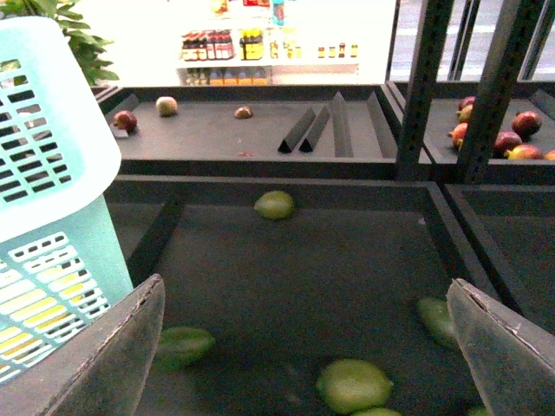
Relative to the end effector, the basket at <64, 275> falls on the left.
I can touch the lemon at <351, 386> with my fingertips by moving eight centimetres to the right, thirty-three centimetres down and nineteen centimetres forward.
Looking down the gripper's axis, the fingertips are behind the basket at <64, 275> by eleven centimetres.
